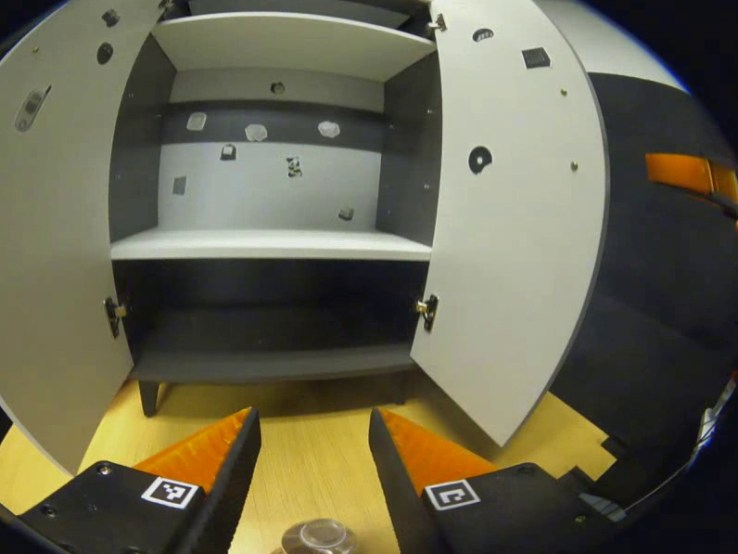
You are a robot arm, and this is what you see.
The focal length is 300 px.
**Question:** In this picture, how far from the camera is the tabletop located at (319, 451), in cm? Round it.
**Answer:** ~39 centimetres

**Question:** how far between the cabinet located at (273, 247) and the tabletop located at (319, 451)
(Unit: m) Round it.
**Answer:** ~0.36 metres

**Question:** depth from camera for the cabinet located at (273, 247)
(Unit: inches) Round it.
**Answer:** ~14 inches

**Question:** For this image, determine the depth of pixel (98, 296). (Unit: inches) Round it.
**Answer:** ~10 inches

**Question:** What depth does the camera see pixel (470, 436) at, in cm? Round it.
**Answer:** ~45 centimetres

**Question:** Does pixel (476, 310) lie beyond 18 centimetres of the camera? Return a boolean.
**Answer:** true

